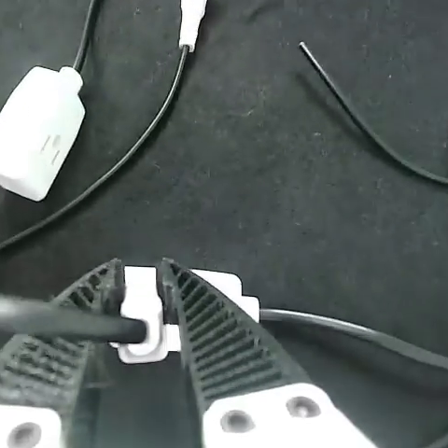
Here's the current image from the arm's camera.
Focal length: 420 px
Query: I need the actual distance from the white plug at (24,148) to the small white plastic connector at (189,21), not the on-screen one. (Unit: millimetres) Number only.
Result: 94
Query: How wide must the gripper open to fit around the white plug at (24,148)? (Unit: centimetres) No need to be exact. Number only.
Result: 3
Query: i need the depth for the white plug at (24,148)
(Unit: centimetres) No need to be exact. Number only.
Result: 16
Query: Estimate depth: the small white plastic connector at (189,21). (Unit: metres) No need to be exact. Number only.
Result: 0.19
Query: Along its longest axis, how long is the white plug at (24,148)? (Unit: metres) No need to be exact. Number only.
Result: 0.06
